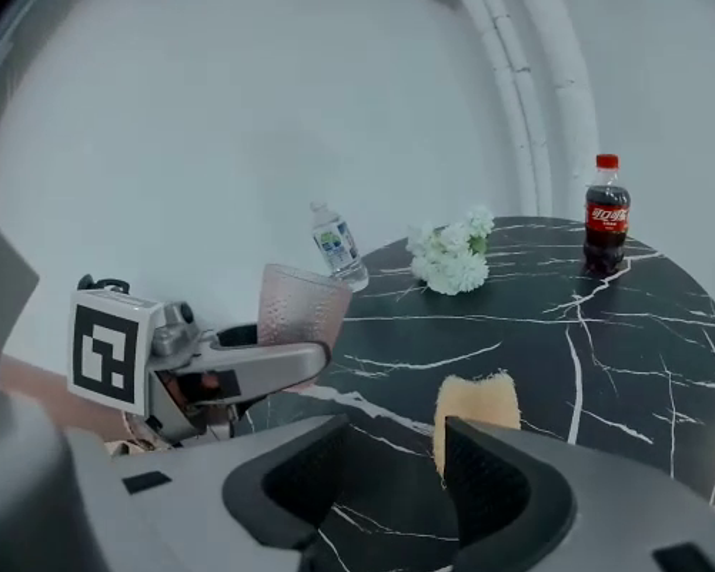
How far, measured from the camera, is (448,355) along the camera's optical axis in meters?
0.22

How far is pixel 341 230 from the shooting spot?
16.25 inches

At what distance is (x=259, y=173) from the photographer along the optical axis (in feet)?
2.25

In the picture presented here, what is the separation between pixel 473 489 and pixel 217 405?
0.17 m

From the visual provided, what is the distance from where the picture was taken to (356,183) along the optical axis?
2.405 ft

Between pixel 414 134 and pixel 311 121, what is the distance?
1.154 feet

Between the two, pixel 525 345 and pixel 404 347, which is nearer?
pixel 525 345

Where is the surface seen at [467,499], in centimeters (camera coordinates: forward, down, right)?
(6.6, 10.4, 5.0)

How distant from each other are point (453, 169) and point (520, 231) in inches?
18.83

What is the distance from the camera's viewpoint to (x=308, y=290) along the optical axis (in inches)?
6.06

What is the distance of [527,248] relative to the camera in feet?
1.05

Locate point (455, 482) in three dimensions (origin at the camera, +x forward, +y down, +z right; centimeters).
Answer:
(7.6, 10.1, 4.7)

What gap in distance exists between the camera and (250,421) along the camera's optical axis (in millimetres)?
259

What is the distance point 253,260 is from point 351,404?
2.361 ft

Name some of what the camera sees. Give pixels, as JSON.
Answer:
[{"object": "sponge", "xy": [478, 402]}]

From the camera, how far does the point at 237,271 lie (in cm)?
79.2

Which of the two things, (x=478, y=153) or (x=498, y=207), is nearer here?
(x=478, y=153)
